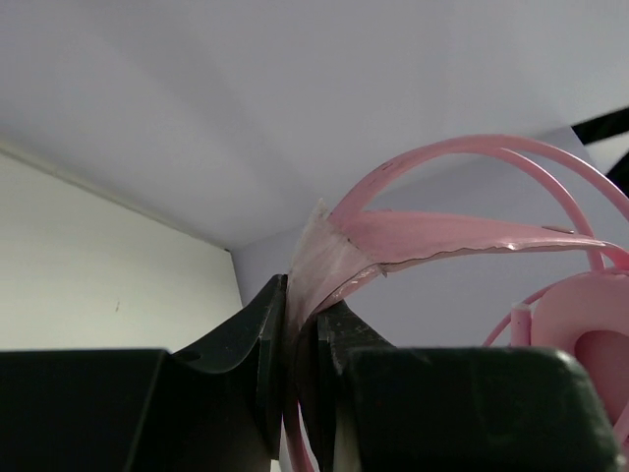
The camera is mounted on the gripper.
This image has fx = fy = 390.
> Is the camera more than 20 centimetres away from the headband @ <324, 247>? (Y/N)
N
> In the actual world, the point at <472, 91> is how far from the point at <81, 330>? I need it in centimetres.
72.6 centimetres
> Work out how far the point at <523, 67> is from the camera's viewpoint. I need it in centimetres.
65.1 centimetres
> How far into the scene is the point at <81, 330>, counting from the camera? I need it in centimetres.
50.6 centimetres
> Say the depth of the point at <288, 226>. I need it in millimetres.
1046 millimetres
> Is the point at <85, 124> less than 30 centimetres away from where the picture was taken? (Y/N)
N
